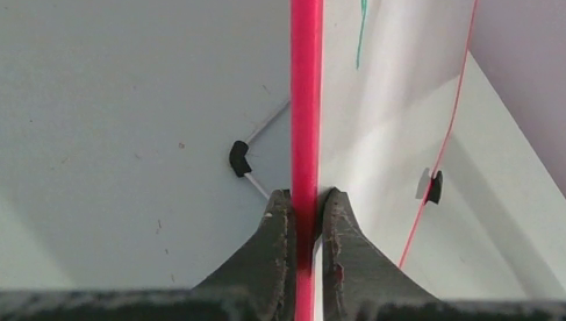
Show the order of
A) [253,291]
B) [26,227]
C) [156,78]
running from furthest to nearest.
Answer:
[156,78]
[26,227]
[253,291]

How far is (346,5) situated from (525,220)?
1.934 ft

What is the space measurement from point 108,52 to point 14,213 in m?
0.121

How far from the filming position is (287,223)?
113 millimetres

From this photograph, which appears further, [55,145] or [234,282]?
[55,145]

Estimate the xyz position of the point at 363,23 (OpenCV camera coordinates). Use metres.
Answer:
(0.024, -0.040, 0.143)

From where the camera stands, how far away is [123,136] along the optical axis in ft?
1.000

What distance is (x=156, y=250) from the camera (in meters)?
0.287

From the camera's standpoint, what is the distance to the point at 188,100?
0.348 meters

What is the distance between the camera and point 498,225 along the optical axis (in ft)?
1.870

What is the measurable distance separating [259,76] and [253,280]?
0.336 m

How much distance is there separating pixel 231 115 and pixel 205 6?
0.101 meters

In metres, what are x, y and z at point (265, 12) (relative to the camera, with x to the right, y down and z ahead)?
(-0.015, -0.134, 0.449)

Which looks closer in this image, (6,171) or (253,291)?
(253,291)

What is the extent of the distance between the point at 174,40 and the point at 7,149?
0.145 metres

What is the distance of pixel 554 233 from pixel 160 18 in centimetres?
58.9

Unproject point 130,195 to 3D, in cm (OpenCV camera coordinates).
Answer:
(-8.5, 2.0, 29.0)

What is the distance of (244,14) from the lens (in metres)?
0.428

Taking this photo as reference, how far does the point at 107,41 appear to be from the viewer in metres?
0.326

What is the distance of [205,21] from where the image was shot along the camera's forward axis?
393 millimetres

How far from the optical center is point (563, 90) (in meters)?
0.737

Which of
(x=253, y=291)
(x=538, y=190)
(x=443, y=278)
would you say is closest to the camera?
(x=253, y=291)
